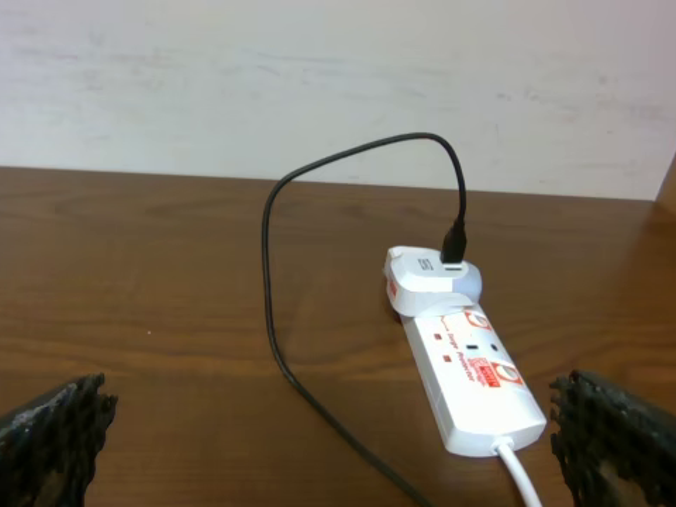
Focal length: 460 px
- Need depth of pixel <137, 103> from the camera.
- 54.4 cm
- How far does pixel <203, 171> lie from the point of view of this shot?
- 59.5 cm
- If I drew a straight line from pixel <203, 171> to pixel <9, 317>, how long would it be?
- 30.4 cm
